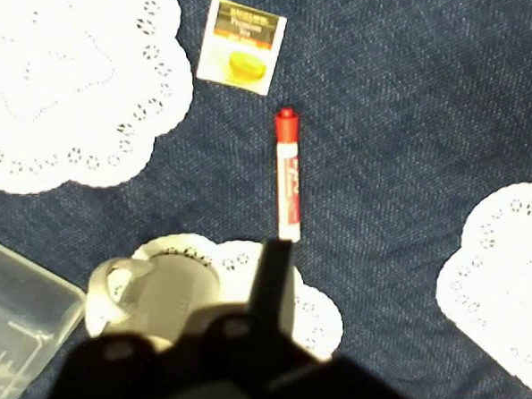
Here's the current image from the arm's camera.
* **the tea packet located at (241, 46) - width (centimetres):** 6
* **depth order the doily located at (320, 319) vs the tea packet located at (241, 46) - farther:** doily
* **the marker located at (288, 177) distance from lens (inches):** 22
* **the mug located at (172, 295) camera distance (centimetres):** 53
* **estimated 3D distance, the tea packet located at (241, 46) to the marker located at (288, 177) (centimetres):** 11
